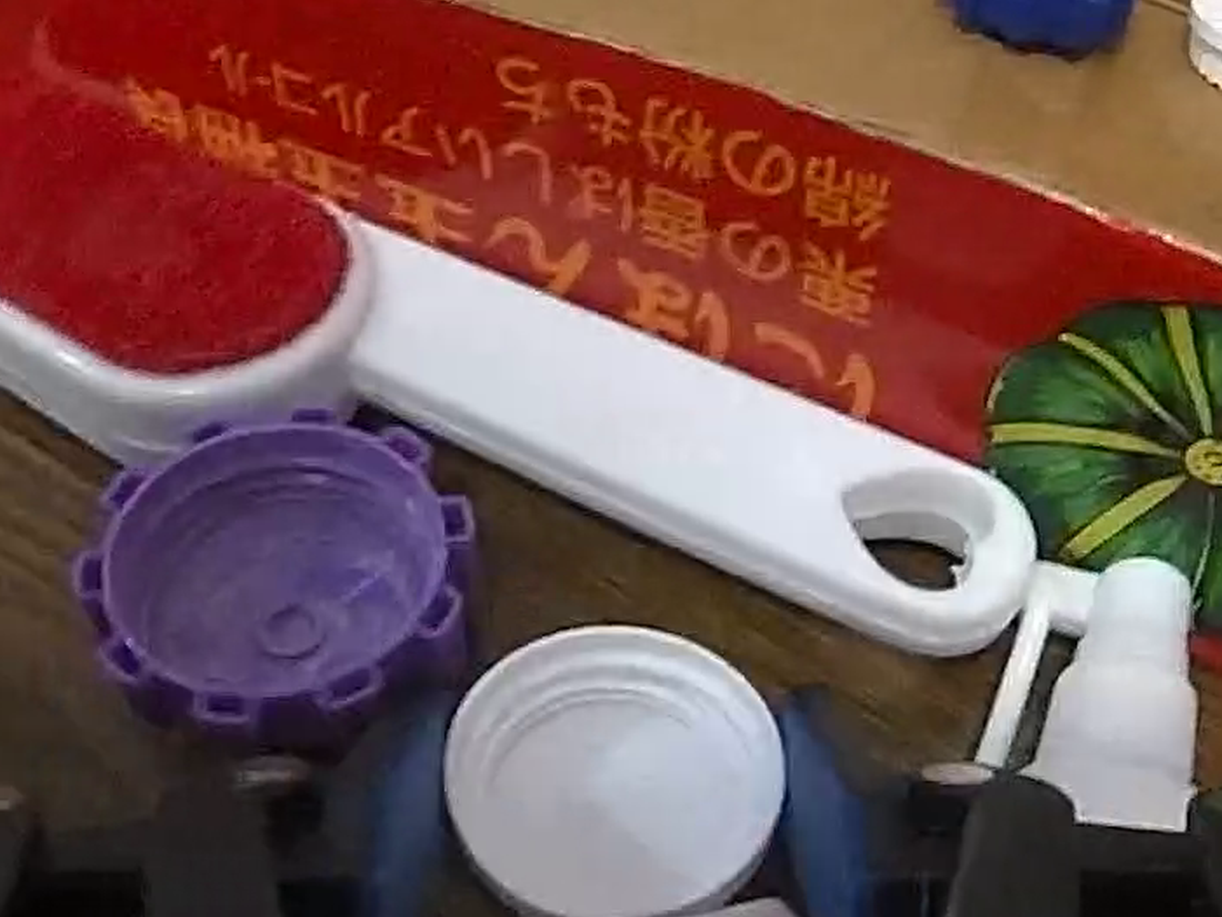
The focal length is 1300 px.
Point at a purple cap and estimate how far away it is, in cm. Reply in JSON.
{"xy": [274, 584], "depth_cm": 17.2}
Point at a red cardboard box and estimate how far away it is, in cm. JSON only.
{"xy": [788, 201], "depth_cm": 16.8}
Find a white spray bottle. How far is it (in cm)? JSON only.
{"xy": [1128, 689], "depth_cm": 15.4}
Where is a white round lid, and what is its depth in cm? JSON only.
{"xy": [614, 785], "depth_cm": 13.5}
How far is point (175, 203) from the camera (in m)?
0.212
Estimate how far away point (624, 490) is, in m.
0.184
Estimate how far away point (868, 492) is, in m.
0.178
